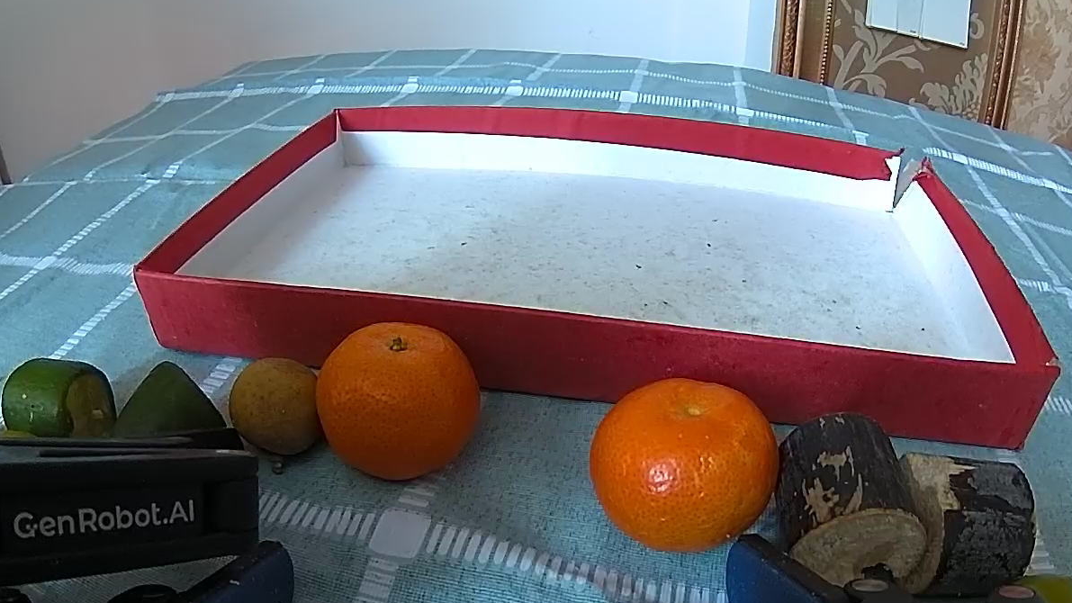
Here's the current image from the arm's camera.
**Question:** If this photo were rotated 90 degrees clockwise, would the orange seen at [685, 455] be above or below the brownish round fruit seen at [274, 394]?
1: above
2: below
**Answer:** 2

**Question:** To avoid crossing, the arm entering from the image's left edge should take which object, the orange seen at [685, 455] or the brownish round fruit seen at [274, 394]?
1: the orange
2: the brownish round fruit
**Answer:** 2

